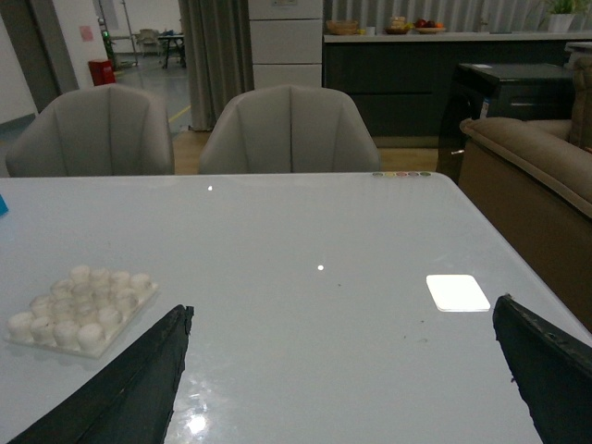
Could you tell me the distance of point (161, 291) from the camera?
0.51 metres

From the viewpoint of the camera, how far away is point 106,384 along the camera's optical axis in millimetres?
70

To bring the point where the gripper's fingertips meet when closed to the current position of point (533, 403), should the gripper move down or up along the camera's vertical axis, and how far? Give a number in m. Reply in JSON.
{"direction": "down", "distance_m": 0.019}

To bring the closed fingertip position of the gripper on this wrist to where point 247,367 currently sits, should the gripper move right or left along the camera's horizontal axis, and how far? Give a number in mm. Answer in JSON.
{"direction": "left", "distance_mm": 61}

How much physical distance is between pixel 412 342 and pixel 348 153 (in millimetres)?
650

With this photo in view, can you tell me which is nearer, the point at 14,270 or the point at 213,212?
the point at 14,270

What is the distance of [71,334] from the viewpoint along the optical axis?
40.7 centimetres

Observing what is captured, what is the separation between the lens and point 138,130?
997 mm

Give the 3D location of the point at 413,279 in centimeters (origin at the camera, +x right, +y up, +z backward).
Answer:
(17.1, -7.8, -53.8)

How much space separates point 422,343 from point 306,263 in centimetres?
21.3

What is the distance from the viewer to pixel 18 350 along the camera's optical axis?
422mm

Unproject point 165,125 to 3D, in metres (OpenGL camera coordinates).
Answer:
(-0.355, 0.274, -0.994)

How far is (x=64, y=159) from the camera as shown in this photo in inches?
41.40

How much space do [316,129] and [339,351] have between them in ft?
2.33

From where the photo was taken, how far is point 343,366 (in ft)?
1.33

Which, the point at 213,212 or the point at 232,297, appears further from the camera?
the point at 213,212

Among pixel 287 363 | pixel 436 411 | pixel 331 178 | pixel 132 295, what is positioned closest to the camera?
pixel 436 411

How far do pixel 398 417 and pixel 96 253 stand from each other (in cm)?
51.5

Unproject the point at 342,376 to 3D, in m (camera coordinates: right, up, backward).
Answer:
(0.050, -0.161, -0.392)

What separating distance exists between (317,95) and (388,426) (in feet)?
2.81

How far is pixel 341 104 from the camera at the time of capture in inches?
39.48

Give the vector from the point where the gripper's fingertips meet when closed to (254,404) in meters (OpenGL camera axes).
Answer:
(-0.049, -0.155, -0.264)

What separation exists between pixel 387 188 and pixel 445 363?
1.569 ft

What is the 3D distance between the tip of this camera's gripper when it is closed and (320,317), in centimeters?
38.3

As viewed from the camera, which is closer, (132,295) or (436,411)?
(436,411)

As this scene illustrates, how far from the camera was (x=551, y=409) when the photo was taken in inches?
3.14

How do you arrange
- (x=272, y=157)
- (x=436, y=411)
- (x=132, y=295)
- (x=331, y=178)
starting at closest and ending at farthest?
(x=436, y=411) < (x=132, y=295) < (x=331, y=178) < (x=272, y=157)
